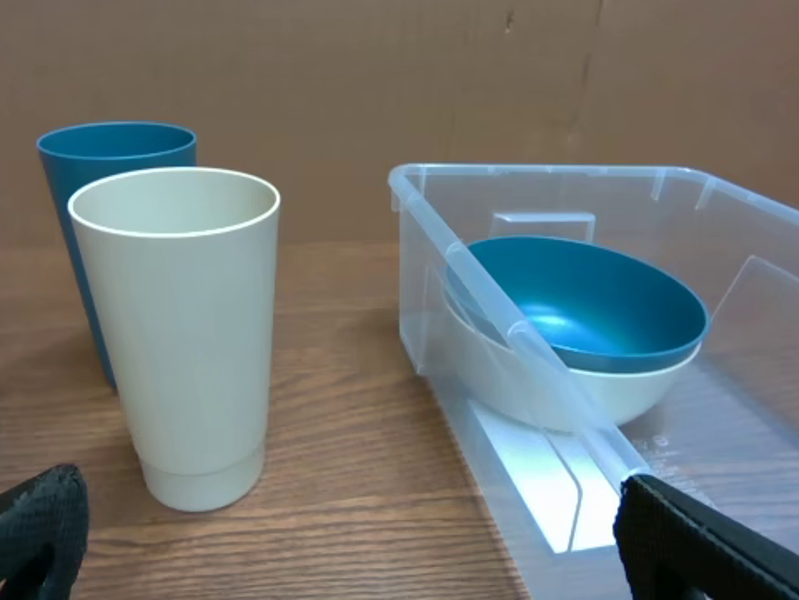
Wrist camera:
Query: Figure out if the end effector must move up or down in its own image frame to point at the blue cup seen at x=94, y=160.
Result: Shift up.
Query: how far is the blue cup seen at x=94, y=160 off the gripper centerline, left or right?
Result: I'd say 13.9 cm to the left.
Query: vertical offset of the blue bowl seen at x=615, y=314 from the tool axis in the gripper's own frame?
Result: It's 11.6 cm down in the gripper's frame.
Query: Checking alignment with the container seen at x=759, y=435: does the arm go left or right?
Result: It's right for the container seen at x=759, y=435.
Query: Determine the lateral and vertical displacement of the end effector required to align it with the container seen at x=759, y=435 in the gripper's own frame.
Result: Shift 27.7 cm to the right and 17.2 cm down.
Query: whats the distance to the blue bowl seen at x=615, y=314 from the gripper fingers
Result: Around 37.0 cm to the blue bowl.
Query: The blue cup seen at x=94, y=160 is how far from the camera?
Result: 28.6 cm or so.
